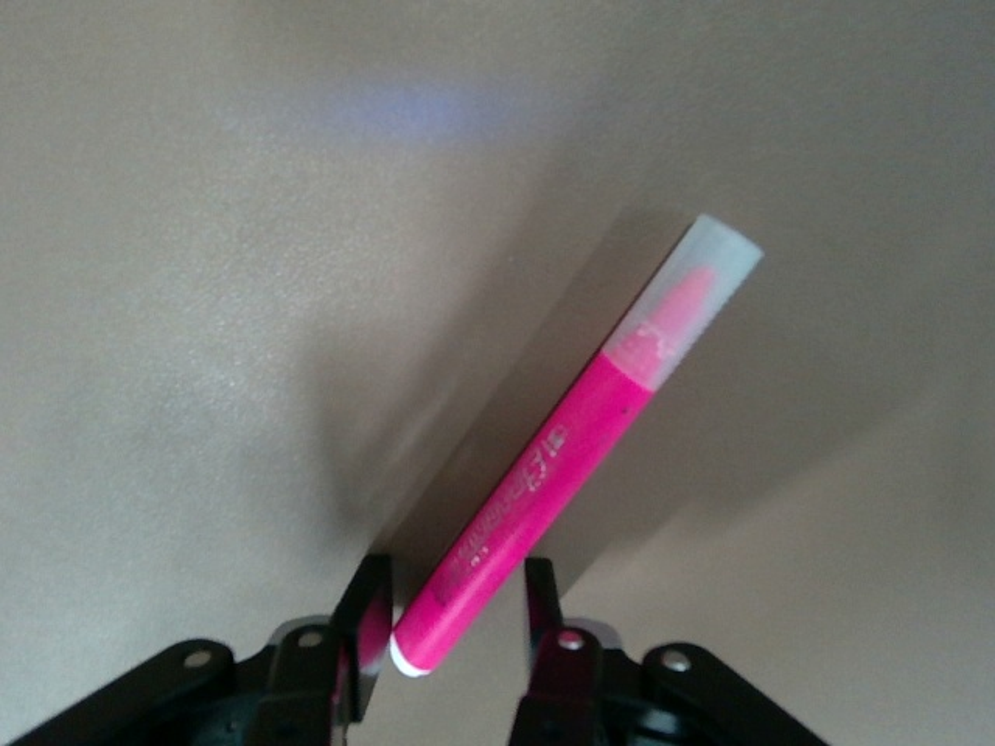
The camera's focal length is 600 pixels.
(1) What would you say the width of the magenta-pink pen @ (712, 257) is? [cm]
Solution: That'd be about 1.5 cm.
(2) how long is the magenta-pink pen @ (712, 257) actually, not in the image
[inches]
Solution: Approximately 5.1 in.
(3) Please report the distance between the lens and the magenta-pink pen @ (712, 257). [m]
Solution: 0.125 m from the camera.
